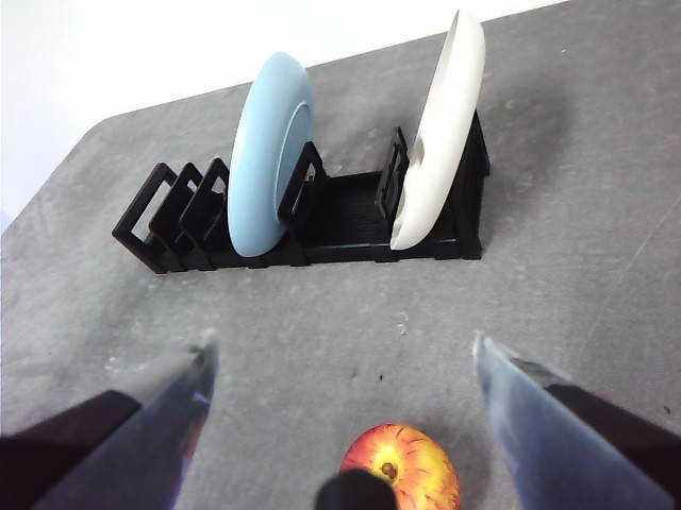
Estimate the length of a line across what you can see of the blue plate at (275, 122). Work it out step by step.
True span ≈ 18.3 cm
Edge pixels: (239, 253), (296, 61)
Span in the image = √((296 − 239)² + (253 − 61)²) = 200 px
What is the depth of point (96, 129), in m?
1.019
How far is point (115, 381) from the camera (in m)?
0.514
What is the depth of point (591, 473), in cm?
8.3
